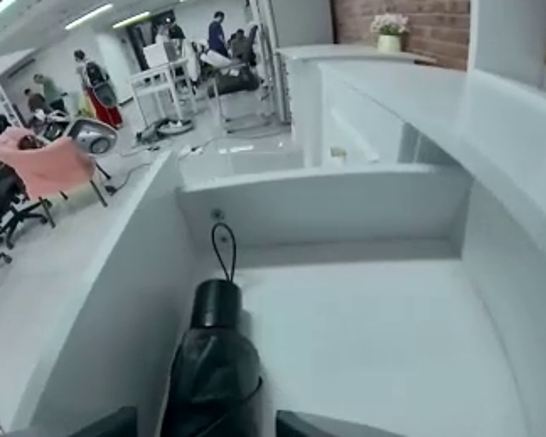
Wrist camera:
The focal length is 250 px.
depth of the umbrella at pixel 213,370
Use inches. 4.5
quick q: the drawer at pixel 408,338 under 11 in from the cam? yes
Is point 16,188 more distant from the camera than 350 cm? no
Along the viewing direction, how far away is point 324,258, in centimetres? 24.3
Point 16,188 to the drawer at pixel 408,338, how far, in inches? 97.3
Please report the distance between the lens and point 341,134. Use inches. 18.3
